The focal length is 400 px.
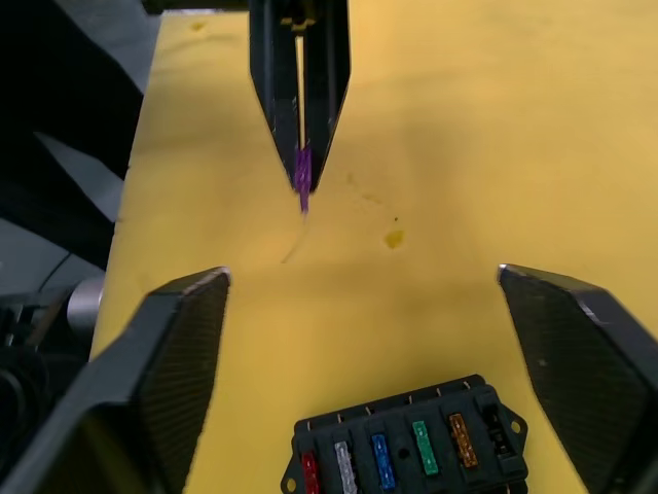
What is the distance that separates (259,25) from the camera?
0.14m

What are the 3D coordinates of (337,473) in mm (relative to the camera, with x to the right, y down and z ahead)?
(2, 91, 159)

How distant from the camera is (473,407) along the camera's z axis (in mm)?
165

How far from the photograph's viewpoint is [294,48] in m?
0.14

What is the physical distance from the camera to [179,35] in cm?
37.1

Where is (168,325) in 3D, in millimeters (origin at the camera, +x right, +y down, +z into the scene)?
(-28, 14, 67)

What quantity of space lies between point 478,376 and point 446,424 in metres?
0.04

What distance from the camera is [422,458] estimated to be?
15.7cm

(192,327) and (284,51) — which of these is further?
(284,51)

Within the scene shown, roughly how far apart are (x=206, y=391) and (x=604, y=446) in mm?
75

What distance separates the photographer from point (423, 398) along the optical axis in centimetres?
18.3

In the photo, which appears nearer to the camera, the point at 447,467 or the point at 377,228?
the point at 447,467

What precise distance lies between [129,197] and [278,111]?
199mm

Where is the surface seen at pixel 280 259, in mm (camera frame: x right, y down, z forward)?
(-31, 8, 240)

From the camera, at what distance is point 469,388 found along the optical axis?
0.568 ft

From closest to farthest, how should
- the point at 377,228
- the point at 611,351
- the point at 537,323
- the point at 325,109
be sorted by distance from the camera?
1. the point at 611,351
2. the point at 537,323
3. the point at 325,109
4. the point at 377,228

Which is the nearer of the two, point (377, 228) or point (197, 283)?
point (197, 283)

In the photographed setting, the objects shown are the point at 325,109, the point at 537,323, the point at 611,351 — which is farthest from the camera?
the point at 325,109

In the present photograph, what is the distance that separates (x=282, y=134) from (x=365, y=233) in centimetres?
12.2

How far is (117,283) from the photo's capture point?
250mm

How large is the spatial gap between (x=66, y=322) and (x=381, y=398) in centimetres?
35.4

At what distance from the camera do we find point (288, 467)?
180mm
